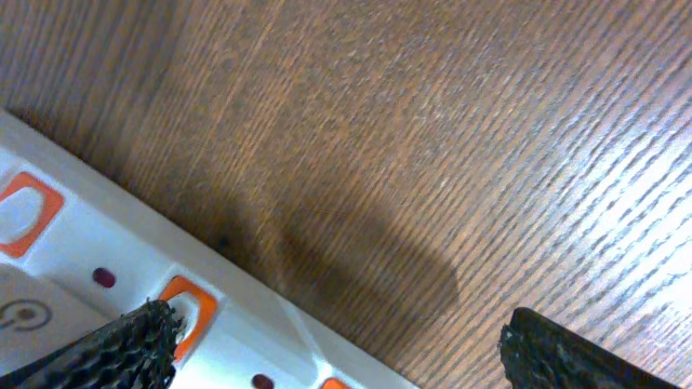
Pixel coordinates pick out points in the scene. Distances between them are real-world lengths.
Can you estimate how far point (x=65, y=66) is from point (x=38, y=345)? 8.9 cm
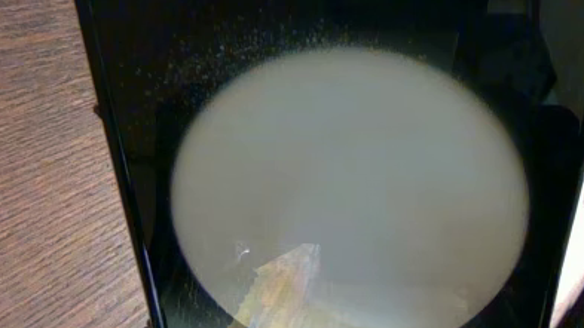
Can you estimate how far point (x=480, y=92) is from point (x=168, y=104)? 4.9 cm
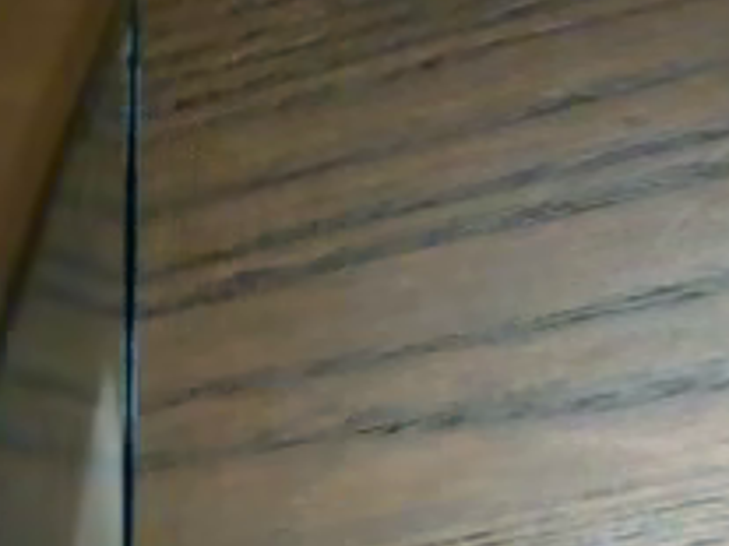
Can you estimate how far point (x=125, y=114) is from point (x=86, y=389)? 2.3 cm
